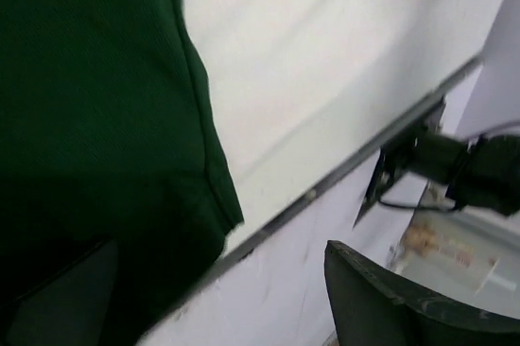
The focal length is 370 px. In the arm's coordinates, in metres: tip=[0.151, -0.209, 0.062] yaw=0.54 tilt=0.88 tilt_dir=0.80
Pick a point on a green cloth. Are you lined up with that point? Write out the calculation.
Green cloth: pixel (76, 133)
Where the gripper would land if lowered vertically: (162, 211)
Error right in the picture ~ -0.029 m
Error up in the picture ~ 0.051 m
Picture right, in the arm's axes = (cos(yaw), sin(yaw)) = (cos(0.54), sin(0.54)) = (0.858, 0.514)
Picture up, in the arm's axes = (-sin(yaw), cos(yaw)) = (-0.514, 0.858)
Move = error right * picture right + error up * picture up = -0.029 * (0.858, 0.514) + 0.051 * (-0.514, 0.858) = (-0.051, 0.029) m
Target = tip + move = (0.151, -0.209) + (-0.051, 0.029) = (0.100, -0.180) m
Length of the move = sqrt((-0.051)**2 + 0.029**2) = 0.059 m
Lined up (within 0.02 m)? 0.059 >= 0.02, so no
